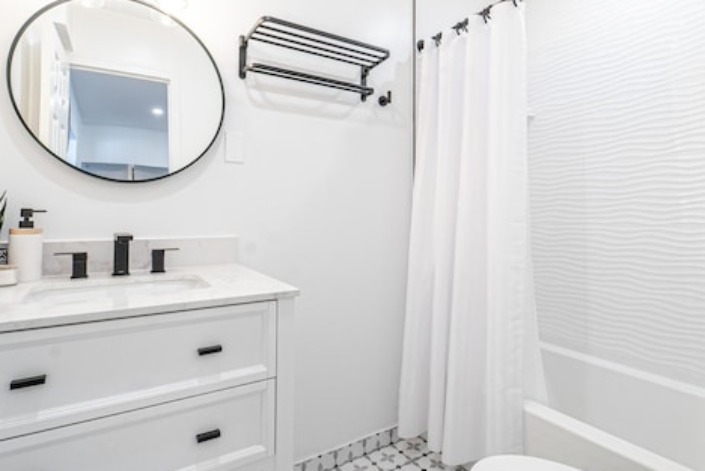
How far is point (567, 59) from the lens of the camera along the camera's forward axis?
6.54ft

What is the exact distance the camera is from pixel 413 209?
1.84 meters

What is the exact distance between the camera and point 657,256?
168cm

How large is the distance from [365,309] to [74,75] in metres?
1.42

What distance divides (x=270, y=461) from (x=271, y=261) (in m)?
0.71

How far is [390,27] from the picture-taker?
1.81m

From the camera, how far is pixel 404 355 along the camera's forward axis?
1.85 meters

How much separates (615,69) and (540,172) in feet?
1.94

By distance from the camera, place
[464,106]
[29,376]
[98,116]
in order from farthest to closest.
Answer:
[464,106] > [98,116] > [29,376]

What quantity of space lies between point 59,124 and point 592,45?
232cm

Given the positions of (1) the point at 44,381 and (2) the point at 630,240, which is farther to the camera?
(2) the point at 630,240

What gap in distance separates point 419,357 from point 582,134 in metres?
1.39

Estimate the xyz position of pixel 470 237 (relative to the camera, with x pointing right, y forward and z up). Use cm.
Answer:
(50, 160, 0)

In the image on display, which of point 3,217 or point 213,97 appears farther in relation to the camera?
point 213,97

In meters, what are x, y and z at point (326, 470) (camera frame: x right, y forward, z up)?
(-0.11, 1.72, -1.00)

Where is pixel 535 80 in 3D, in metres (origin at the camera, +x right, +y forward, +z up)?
(1.05, 2.13, 0.89)

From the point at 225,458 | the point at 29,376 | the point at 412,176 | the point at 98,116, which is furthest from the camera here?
the point at 412,176

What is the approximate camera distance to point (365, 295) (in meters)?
1.81

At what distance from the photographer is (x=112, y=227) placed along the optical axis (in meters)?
1.27

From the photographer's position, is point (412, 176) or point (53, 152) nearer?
point (53, 152)

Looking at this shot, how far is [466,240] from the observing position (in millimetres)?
1604

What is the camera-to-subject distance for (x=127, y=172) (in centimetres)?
127

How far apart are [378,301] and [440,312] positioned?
0.30m
